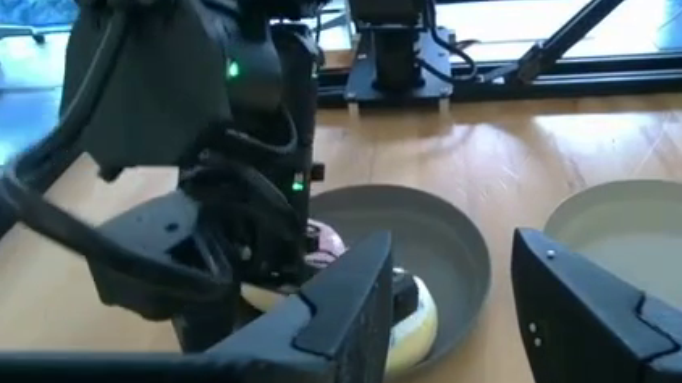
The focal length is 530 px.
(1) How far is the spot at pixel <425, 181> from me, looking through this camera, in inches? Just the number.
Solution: 20.0
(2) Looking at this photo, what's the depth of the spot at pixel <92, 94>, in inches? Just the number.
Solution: 7.3
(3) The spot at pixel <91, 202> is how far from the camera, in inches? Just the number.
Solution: 22.1
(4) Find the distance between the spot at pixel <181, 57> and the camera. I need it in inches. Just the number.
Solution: 7.5
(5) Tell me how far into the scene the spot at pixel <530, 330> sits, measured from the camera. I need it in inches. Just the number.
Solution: 3.6
